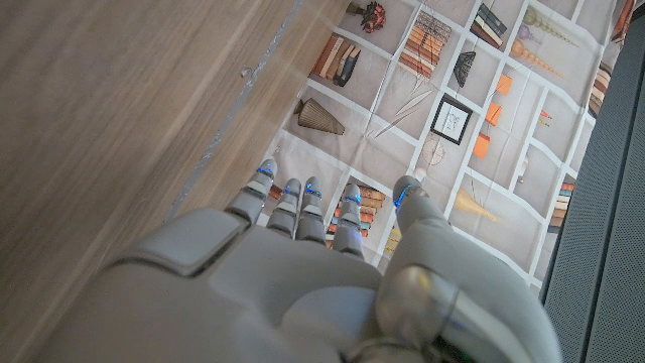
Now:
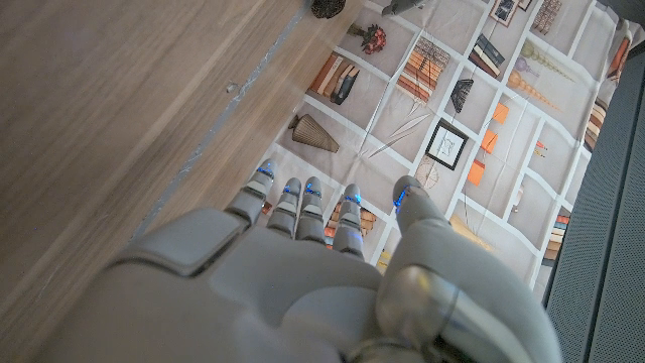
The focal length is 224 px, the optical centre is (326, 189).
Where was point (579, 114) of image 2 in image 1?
[584, 80]
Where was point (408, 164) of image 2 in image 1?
[414, 142]
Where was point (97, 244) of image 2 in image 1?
[137, 227]
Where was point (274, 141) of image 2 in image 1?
[281, 127]
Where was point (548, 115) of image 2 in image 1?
[552, 83]
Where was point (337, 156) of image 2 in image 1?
[343, 138]
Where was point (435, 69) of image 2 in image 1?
[437, 43]
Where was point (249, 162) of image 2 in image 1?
[259, 149]
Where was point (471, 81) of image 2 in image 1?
[473, 53]
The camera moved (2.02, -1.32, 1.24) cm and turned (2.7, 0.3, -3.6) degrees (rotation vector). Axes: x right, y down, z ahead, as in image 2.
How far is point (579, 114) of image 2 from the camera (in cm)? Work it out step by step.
Match in image 1: (584, 80)
Lens distortion: small, but non-square pixels can throw off triangulation
Depth by eye ≈ 71.8 cm
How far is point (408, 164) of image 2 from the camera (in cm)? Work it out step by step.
Match in image 1: (414, 142)
Lens distortion: small
Corrected for the turn = (414, 142) rotated by (-2.7, -0.3, 3.6) degrees = (414, 159)
Shift in x = 414 - 408 = 6 px, too small to triangulate
Depth by eye ≈ 60.8 cm
